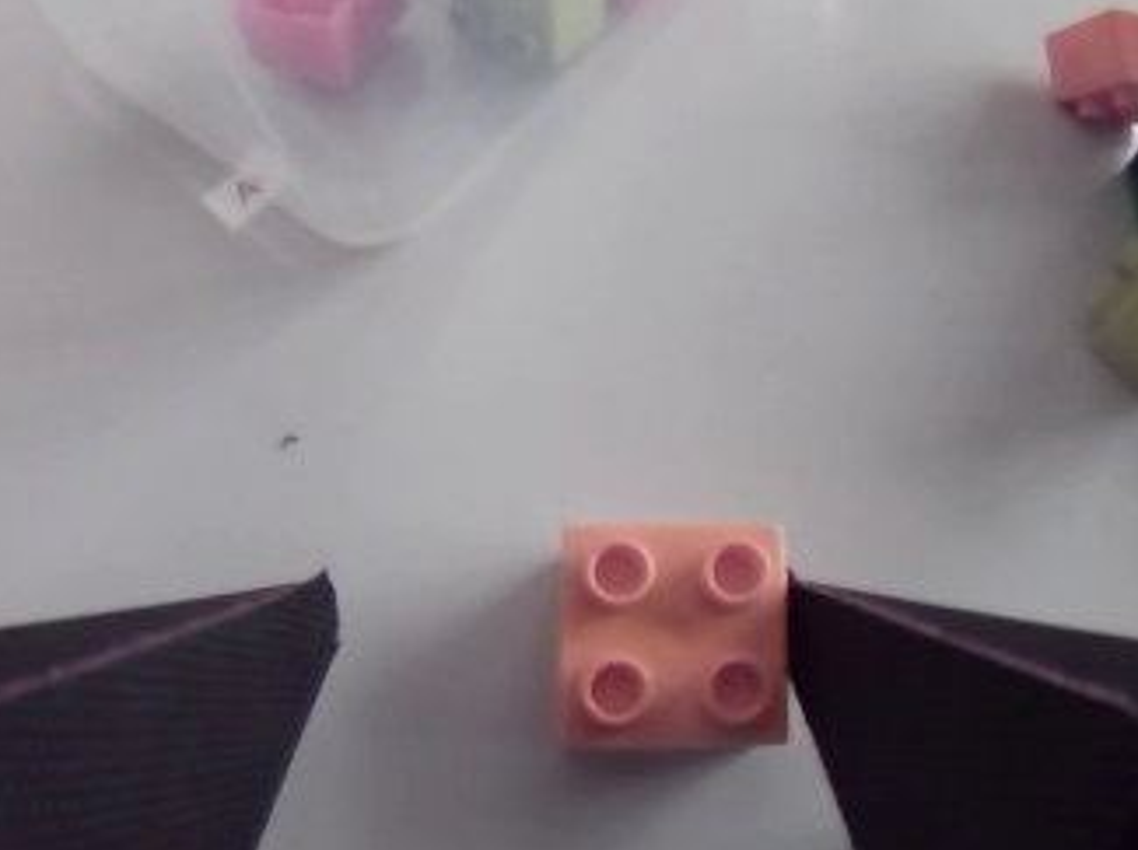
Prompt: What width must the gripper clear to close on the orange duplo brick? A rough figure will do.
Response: 3 cm

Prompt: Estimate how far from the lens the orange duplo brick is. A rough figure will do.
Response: 10 cm

